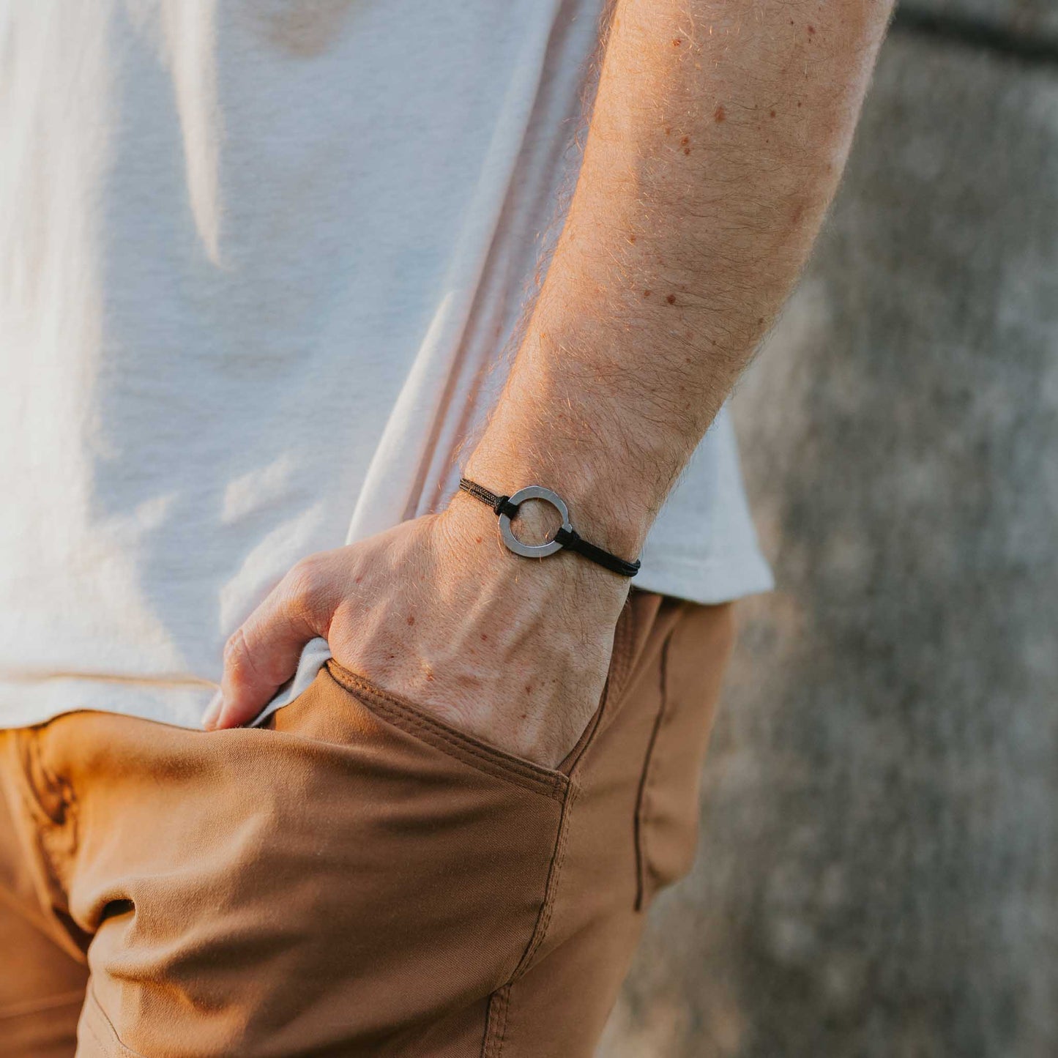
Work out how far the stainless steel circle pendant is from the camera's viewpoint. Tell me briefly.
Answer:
The stainless steel circle pendant is at a depth of 432 millimeters.
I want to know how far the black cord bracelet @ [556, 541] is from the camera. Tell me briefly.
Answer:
From the viewpoint of this photo, the black cord bracelet @ [556, 541] is 432 millimeters away.
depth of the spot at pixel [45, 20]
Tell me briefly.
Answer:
The spot at pixel [45, 20] has a depth from the camera of 495 millimeters.
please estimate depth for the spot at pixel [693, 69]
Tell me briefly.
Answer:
The distance from the camera to the spot at pixel [693, 69] is 414 millimeters.
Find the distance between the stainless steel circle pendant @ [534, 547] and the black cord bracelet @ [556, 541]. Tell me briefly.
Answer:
The stainless steel circle pendant @ [534, 547] and the black cord bracelet @ [556, 541] are 8 millimeters apart.
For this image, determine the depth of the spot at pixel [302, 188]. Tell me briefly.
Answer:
The distance from the camera to the spot at pixel [302, 188] is 478 millimeters.
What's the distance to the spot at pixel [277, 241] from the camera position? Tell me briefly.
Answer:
The distance from the camera to the spot at pixel [277, 241] is 480 millimeters.
